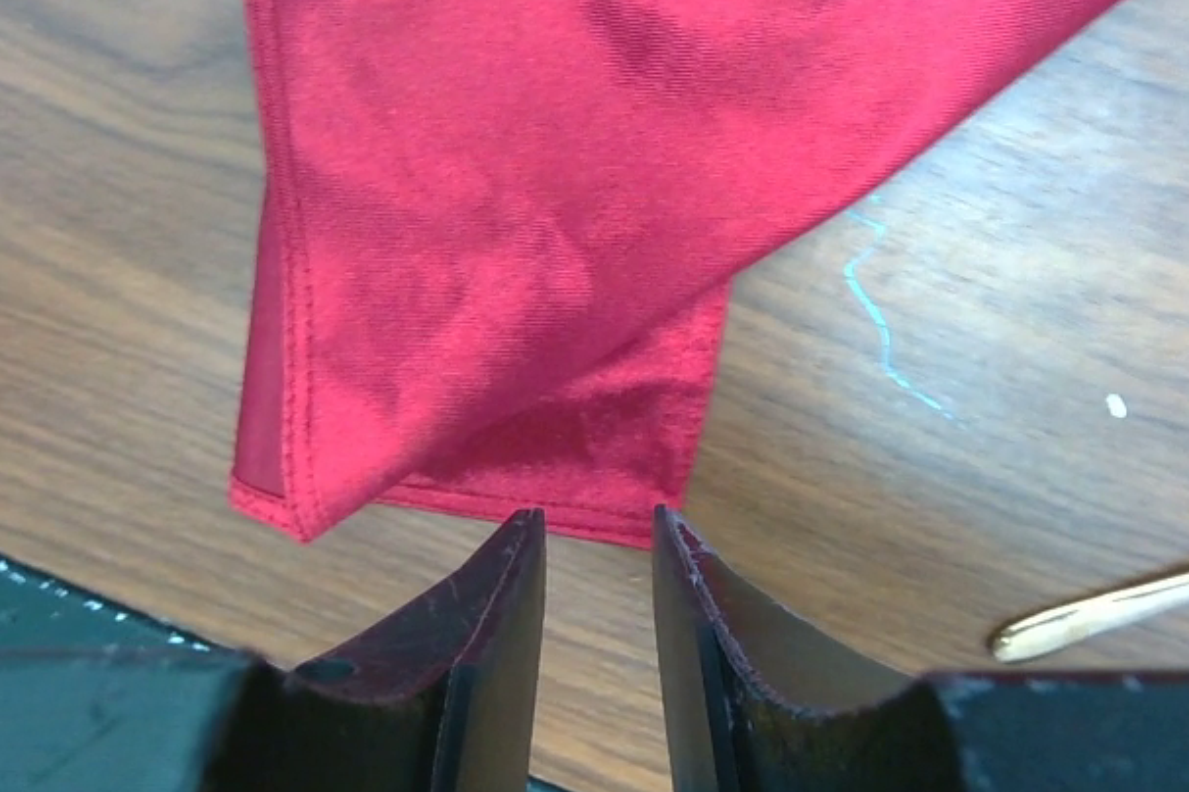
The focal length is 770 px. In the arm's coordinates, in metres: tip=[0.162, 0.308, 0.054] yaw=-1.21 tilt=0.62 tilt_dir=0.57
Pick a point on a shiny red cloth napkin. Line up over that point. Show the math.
Shiny red cloth napkin: pixel (533, 151)
Spot straight below the gripper: (622, 465)
Offset right in the image ≈ -0.018 m
Offset up in the image ≈ 0.071 m
Image right, in the arm's axes = (cos(yaw), sin(yaw)) = (cos(-1.21), sin(-1.21)) = (0.353, -0.936)
Image up, in the arm's axes = (-sin(yaw), cos(yaw)) = (0.936, 0.353)
Move = offset right * image right + offset up * image up = -0.018 * (0.353, -0.936) + 0.071 * (0.936, 0.353) = (0.060, 0.042) m
Target = tip + move = (0.162, 0.308) + (0.060, 0.042) = (0.222, 0.350) m
Length of the move = sqrt(0.060^2 + 0.042^2) = 0.073 m
Lined up to begin with (within 0.02 m)? 0.073 >= 0.02, so no
